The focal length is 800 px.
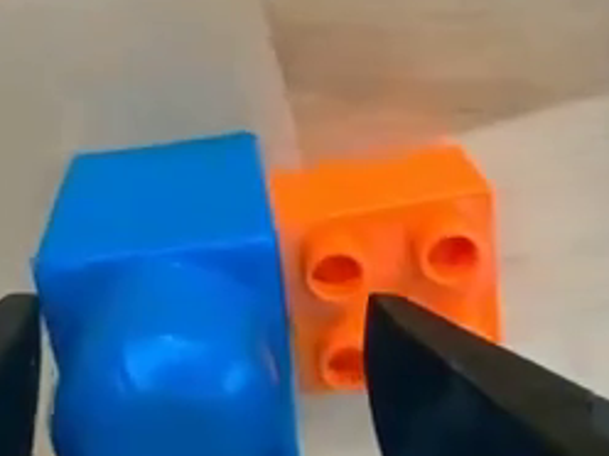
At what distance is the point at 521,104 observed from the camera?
142 mm

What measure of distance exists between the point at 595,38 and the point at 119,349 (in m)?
0.097

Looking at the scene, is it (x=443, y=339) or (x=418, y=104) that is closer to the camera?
(x=443, y=339)

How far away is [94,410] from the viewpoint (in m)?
0.081

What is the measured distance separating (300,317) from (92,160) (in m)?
0.042

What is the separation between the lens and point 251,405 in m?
0.084

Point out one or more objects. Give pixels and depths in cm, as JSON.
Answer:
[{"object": "blue block", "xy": [163, 324], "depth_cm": 8.3}, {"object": "small orange brick", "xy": [384, 261], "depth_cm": 12.4}]

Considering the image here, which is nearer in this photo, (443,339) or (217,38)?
(443,339)

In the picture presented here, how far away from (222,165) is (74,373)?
0.046 m

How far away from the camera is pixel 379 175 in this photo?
0.133 metres

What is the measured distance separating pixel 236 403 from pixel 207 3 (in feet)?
0.229

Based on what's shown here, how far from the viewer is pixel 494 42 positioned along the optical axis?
13.7cm

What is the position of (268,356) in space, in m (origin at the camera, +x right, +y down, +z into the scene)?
(-0.004, 0.014, 0.090)

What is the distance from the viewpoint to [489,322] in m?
0.131

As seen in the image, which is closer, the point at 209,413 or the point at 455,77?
the point at 209,413

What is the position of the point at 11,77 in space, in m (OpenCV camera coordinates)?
(-0.049, -0.025, 0.127)

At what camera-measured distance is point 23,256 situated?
0.143 metres

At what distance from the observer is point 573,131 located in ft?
0.479
